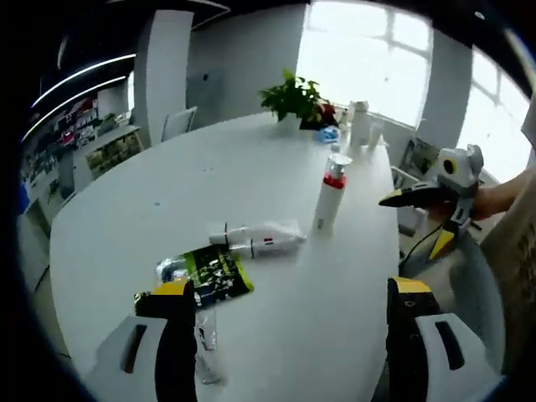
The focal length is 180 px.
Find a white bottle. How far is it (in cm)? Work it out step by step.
Pixel: (333, 182)
Endpoints: (319, 191), (341, 196)
Span in the image = √((341 − 319)² + (196 − 191)²) = 23 px
Real span ≈ 4.0 cm
Depth = focal length × real span / span in the image = 180 × 4.0 / 23 = 31.3 cm
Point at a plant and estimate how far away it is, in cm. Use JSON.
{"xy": [296, 96], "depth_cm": 83.4}
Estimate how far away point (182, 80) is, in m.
1.79
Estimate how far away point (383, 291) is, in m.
0.26
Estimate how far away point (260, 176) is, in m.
0.54
